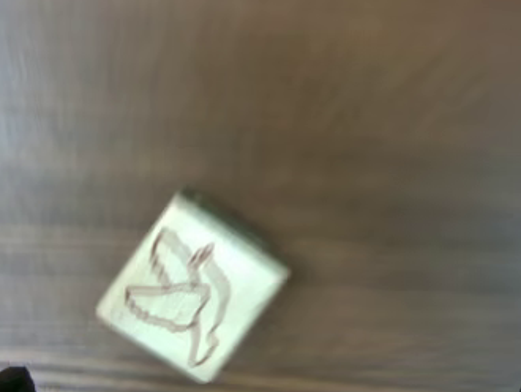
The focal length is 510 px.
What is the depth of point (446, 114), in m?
0.134
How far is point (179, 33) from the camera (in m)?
0.124
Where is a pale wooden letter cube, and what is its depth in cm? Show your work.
Pixel: (190, 293)
Endpoints: (149, 350), (236, 228)
Size in the image = sqrt((236 - 149)^2 + (350 - 228)^2) = 150 px
Physical size ≈ 3.1 cm
Distance = focal length * physical size / size in the image = 510 * 3.1 / 150 = 10.5 cm
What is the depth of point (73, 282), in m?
0.128
